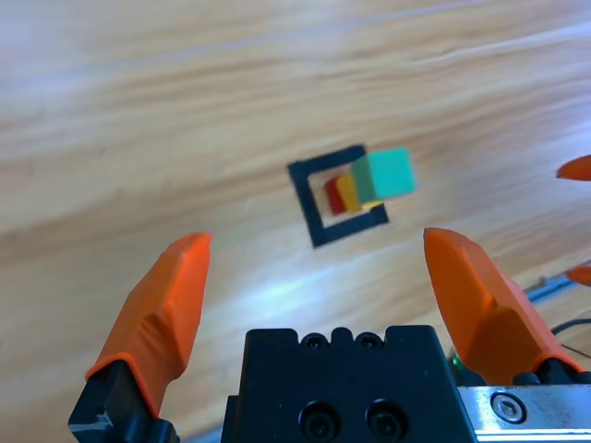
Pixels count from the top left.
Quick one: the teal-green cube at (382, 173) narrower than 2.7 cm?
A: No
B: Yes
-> A: No
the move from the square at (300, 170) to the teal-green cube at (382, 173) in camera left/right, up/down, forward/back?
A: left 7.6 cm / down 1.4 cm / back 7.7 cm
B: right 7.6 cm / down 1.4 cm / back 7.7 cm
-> B: right 7.6 cm / down 1.4 cm / back 7.7 cm
